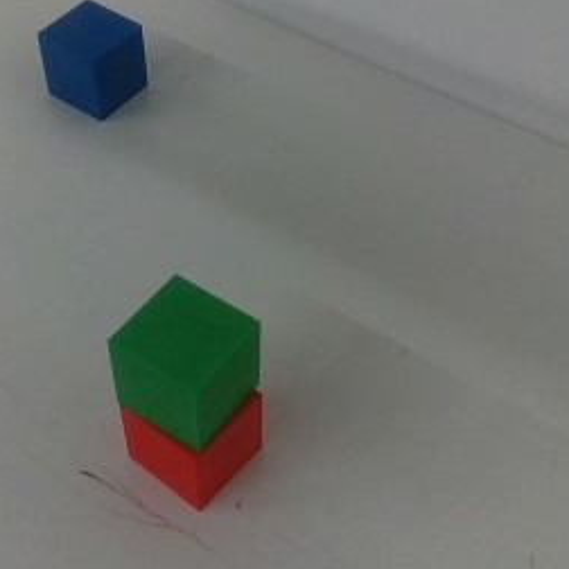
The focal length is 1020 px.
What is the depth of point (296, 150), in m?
0.68
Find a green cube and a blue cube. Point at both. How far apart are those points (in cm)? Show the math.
Green cube: at (184, 344), depth ≈ 44.9 cm
Blue cube: at (93, 59), depth ≈ 65.9 cm
Offset across the image ≈ 18.5 cm
Depth offset = 65.9 − 44.9 = 21.0 cm
Straight-line distance = √(offset across the image² + depth offset²) = √(18.5² + 21.0²) = 28.0 cm
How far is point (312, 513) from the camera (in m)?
0.51
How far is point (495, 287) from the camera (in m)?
0.60
